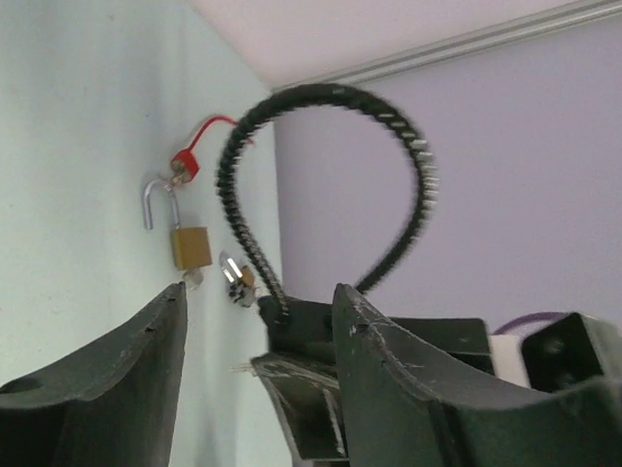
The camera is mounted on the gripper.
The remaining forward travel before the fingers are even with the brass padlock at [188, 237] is 11.7 in.
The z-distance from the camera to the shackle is 22.5 in.
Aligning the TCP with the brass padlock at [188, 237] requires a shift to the left.
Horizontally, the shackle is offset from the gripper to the left.
